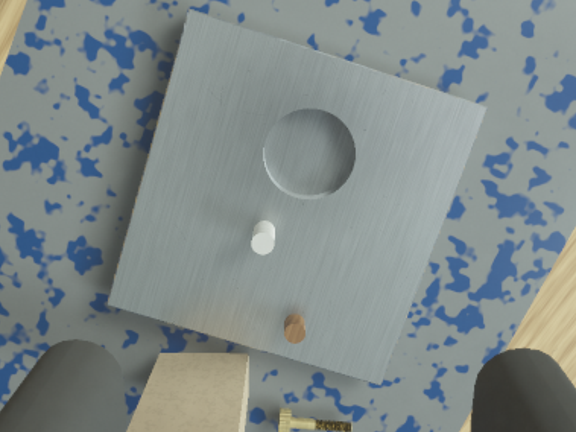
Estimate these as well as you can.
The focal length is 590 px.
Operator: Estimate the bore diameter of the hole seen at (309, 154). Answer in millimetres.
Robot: 31
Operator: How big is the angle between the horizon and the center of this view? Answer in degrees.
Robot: 75
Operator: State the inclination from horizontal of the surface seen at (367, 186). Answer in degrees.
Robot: 0
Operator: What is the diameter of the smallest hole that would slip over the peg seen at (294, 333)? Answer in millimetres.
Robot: 7
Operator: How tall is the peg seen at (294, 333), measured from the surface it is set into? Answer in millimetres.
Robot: 8
